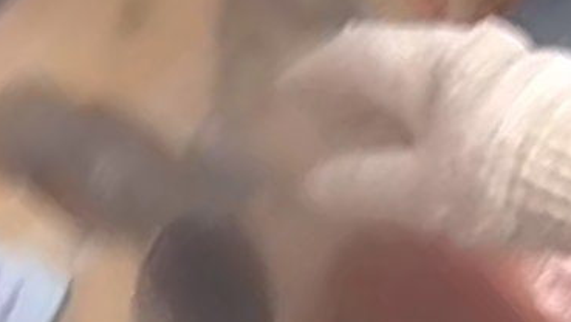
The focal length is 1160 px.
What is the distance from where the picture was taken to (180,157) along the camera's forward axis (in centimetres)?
81.2

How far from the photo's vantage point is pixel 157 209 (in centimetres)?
79.7

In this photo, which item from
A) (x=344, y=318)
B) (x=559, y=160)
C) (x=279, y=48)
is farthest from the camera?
(x=279, y=48)

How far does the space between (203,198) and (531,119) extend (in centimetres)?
42.1

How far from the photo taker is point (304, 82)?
0.47 metres

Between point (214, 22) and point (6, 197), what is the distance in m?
0.21

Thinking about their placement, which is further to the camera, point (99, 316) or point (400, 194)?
point (99, 316)

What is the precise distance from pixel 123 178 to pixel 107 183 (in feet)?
0.04

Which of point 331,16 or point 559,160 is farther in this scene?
point 331,16

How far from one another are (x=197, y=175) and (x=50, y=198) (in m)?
0.10

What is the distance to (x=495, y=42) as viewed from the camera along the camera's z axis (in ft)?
1.47

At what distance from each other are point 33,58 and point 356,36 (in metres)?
0.46

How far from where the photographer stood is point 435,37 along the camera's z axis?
0.44 metres

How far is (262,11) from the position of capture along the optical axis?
88.2cm

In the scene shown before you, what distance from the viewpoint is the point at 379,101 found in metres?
0.45

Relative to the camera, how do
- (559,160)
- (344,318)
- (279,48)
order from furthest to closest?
(279,48) → (344,318) → (559,160)

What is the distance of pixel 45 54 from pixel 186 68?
0.11 m

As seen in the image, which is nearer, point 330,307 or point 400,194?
point 400,194

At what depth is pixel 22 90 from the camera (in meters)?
0.84

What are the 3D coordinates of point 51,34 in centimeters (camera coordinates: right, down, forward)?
(-17.8, -9.6, 87.1)

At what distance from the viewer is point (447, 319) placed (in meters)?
0.77

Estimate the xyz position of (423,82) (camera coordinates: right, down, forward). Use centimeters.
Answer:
(5.1, -2.9, 43.1)

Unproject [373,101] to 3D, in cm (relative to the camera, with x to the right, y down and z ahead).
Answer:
(3.4, -2.3, 45.0)
